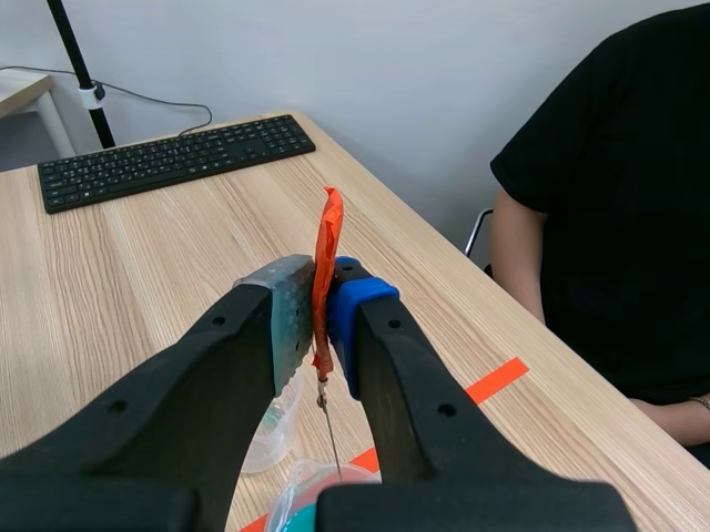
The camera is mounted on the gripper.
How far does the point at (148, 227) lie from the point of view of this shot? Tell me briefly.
Roughly 59.8cm from the viewpoint.
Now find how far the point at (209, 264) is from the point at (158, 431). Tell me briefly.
About 52.3cm.
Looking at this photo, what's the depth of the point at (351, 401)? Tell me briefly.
It's 43.7cm away.
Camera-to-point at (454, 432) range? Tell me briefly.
Around 6.2cm.
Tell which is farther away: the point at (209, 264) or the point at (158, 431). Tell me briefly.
The point at (209, 264), it's more distant.
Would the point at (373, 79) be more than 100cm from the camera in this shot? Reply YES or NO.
NO
